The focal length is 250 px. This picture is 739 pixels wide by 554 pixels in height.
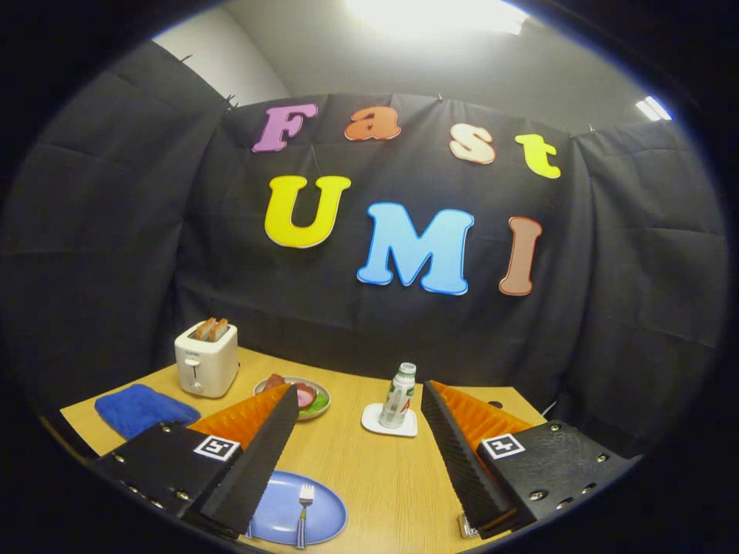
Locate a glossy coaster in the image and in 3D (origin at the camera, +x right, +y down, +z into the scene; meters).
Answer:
[373, 422], at (0.012, 0.396, 0.509)

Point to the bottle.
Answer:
[398,396]

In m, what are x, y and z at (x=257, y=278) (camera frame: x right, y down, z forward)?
(-0.401, 0.005, 0.844)

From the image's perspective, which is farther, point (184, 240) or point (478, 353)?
point (184, 240)

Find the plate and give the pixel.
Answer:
(285, 514)

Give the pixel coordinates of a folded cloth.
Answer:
[141, 408]

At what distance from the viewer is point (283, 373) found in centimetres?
71.7

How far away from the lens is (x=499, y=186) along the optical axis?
0.718 m

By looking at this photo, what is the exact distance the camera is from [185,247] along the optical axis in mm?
895

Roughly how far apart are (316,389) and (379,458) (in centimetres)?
29.9

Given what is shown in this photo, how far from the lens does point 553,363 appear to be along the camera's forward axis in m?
0.679

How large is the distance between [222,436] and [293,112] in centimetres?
120.5

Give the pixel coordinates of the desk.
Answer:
[373,477]

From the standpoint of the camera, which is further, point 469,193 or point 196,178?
point 196,178

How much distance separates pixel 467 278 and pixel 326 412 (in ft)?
1.957

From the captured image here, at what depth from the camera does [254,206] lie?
84.5 cm

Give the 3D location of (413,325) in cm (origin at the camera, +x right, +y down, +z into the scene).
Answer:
(13.9, 17.5, 76.8)

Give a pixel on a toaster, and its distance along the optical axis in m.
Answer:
(206, 359), 0.443 m

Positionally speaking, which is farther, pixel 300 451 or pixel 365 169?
pixel 365 169

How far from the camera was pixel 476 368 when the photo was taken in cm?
74.2

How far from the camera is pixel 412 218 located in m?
0.765

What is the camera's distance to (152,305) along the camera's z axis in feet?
2.515

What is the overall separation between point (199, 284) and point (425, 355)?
3.075 ft
